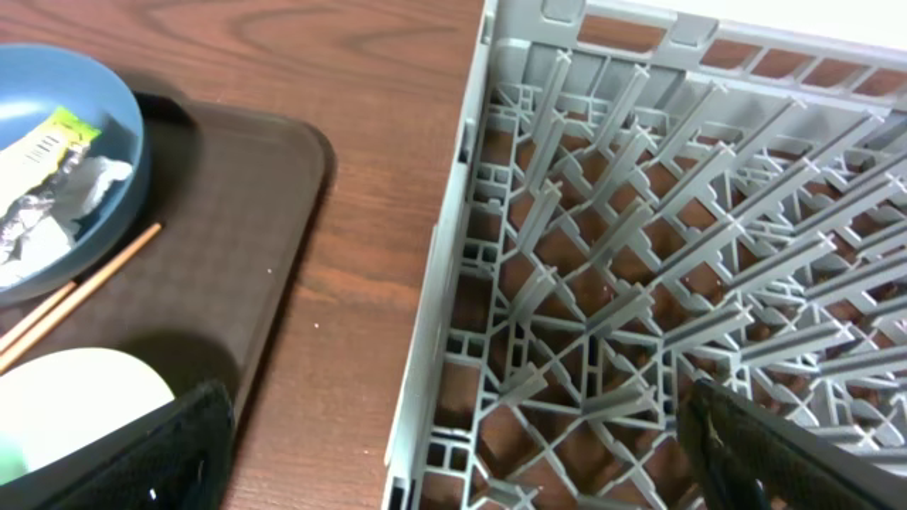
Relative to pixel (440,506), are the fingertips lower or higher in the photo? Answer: higher
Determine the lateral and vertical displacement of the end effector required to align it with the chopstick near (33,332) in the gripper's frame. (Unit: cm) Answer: left by 26.6, then down by 9.5
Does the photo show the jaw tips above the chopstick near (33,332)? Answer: no
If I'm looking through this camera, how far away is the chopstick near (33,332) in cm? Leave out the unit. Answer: 29.0
